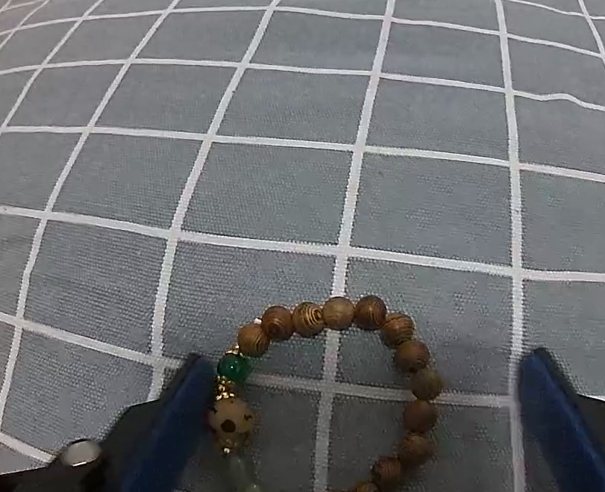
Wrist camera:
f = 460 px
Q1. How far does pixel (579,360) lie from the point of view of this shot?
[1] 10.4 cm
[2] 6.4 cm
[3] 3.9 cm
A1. [1]

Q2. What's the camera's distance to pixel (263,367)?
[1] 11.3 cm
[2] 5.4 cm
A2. [1]

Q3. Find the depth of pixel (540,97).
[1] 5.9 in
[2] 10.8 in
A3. [1]

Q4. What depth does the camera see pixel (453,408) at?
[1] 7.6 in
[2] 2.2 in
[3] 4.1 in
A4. [3]

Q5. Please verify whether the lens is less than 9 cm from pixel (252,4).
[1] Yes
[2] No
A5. [2]

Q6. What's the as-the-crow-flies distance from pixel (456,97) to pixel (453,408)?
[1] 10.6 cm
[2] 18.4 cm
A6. [1]

